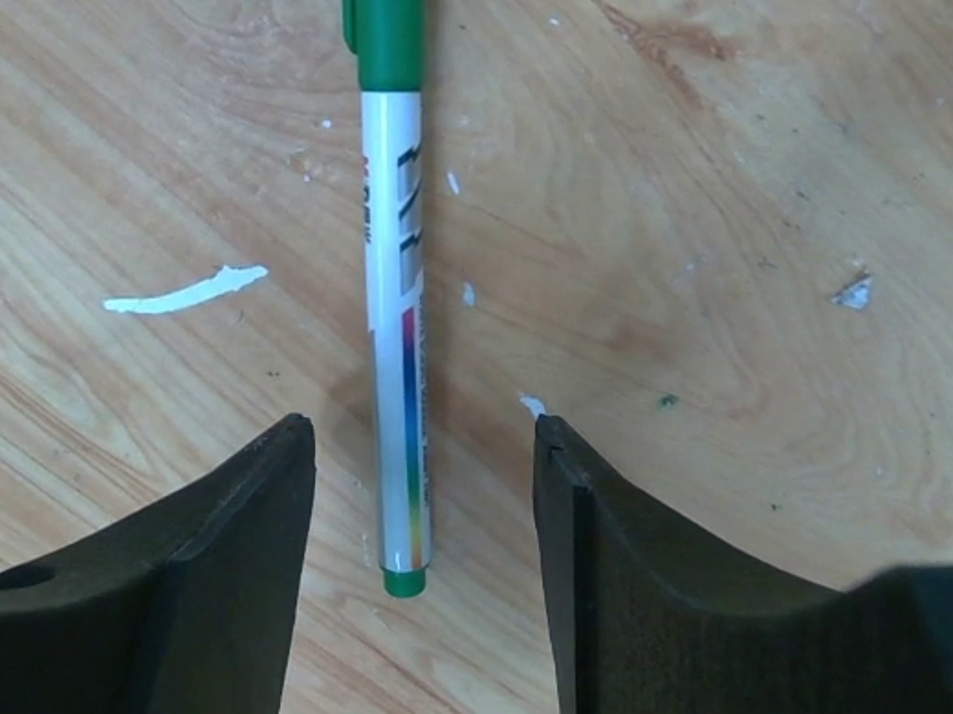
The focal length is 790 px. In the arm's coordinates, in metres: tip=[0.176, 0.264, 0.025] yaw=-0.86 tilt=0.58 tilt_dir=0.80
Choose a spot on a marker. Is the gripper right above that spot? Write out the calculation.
Marker: pixel (400, 260)
Where the gripper would land: (423, 431)
Error right in the picture ≈ -0.003 m
Error up in the picture ≈ 0.033 m
Picture right, in the arm's axes = (cos(yaw), sin(yaw)) = (cos(-0.86), sin(-0.86)) = (0.652, -0.758)
Picture up, in the arm's axes = (-sin(yaw), cos(yaw)) = (0.758, 0.652)
Move = error right · picture right + error up · picture up = -0.003 · (0.652, -0.758) + 0.033 · (0.758, 0.652) = (0.023, 0.024) m
Goal = tip + move = (0.176, 0.264) + (0.023, 0.024) = (0.199, 0.288) m
Distance to move = √(0.023² + 0.024²) = 0.033 m
Lined up (within 0.02 m)? 0.033 ≥ 0.02, so no
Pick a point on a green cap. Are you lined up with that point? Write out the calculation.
Green cap: pixel (389, 57)
Where the gripper would land: (423, 431)
Error right in the picture ≈ -0.004 m
Error up in the picture ≈ 0.067 m
Picture right, in the arm's axes = (cos(yaw), sin(yaw)) = (cos(-0.86), sin(-0.86)) = (0.652, -0.758)
Picture up, in the arm's axes = (-sin(yaw), cos(yaw)) = (0.758, 0.652)
Move = error right · picture right + error up · picture up = -0.004 · (0.652, -0.758) + 0.067 · (0.758, 0.652) = (0.048, 0.047) m
Goal = tip + move = (0.176, 0.264) + (0.048, 0.047) = (0.224, 0.311) m
Distance to move = √(0.048² + 0.047²) = 0.067 m
Lined up (within 0.02 m)? 0.067 ≥ 0.02, so no
